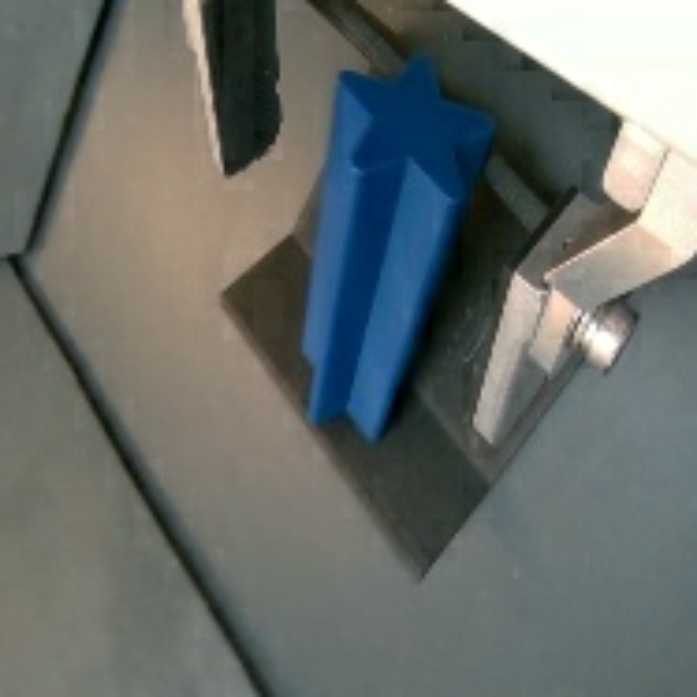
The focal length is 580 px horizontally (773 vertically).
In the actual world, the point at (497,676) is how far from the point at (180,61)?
0.263 metres

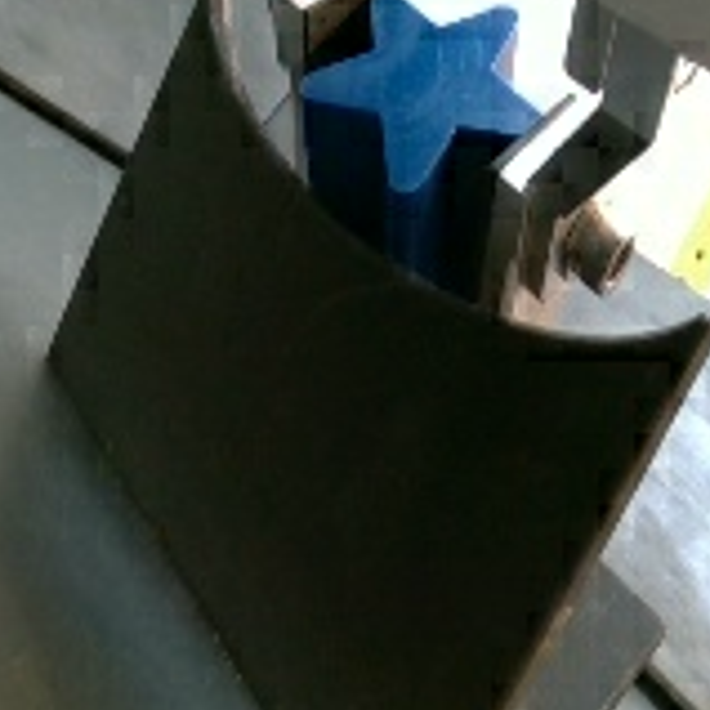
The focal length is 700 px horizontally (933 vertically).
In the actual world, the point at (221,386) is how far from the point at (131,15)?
0.377 metres

